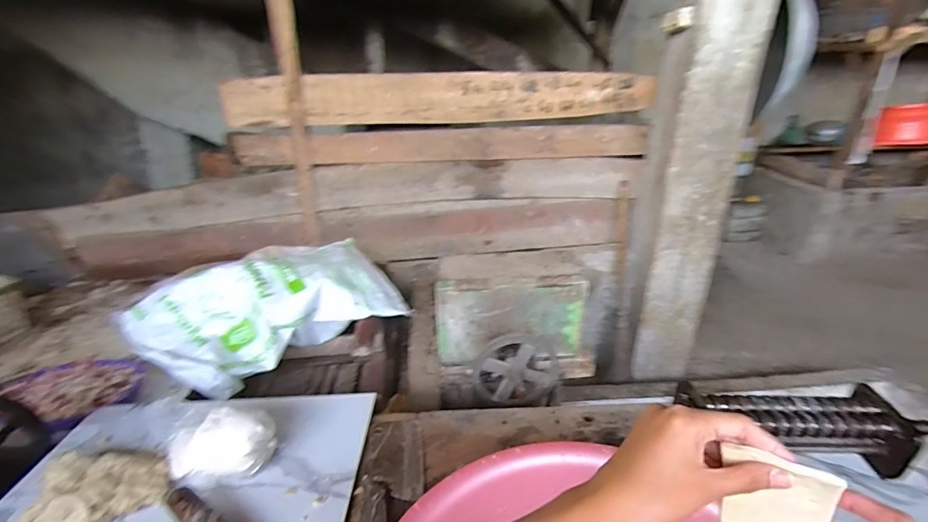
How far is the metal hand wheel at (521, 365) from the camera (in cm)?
105.6
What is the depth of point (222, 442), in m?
0.618
